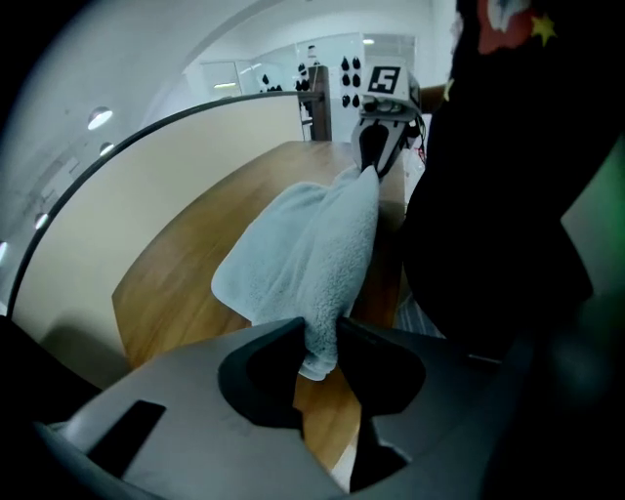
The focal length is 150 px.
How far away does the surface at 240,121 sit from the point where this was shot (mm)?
428 mm
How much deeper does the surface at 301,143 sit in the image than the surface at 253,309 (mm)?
488 mm
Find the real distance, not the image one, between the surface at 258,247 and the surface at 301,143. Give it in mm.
689 mm
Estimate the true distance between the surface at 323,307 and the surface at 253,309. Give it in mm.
95 mm
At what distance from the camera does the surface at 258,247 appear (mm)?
196 mm
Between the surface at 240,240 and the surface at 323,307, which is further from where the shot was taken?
the surface at 240,240
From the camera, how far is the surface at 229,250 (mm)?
243 mm
